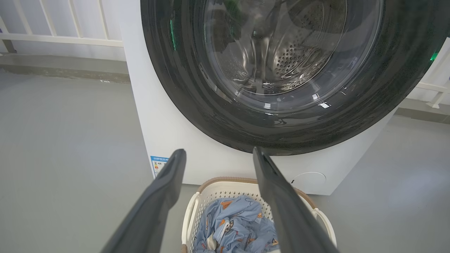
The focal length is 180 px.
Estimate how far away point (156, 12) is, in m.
0.258
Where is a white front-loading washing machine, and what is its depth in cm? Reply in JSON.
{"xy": [283, 76], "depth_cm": 36.6}
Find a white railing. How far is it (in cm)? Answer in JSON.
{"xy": [30, 37], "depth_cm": 96.4}
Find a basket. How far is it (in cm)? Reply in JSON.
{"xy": [220, 187], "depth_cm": 43.0}
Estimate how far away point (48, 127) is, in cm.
67.5
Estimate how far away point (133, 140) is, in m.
0.669
